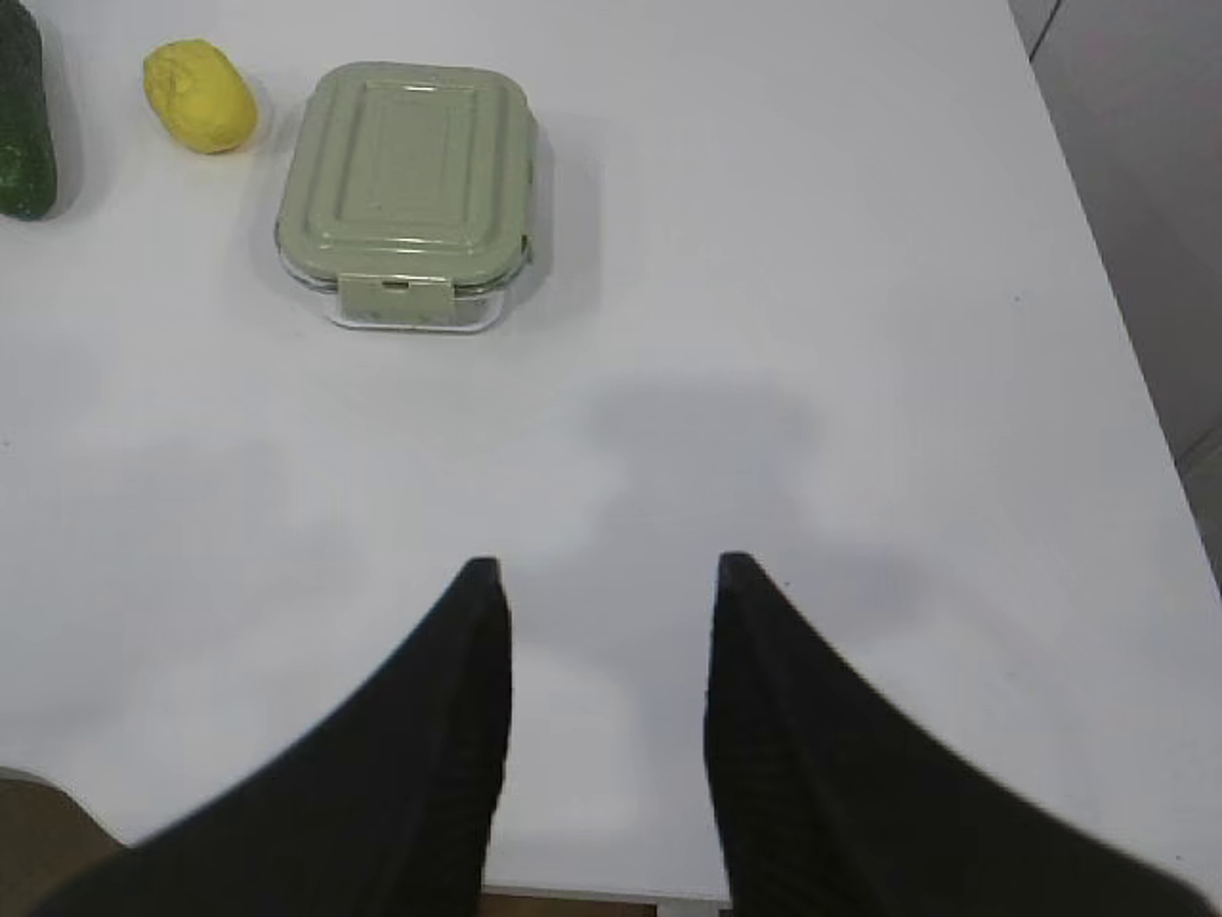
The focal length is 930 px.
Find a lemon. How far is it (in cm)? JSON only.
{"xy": [201, 98], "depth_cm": 45.9}
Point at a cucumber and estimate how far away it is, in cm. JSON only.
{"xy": [23, 119], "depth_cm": 44.3}
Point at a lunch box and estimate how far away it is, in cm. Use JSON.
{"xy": [405, 188], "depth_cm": 40.4}
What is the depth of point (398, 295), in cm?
38.8
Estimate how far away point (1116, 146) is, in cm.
66.4
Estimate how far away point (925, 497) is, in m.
0.410
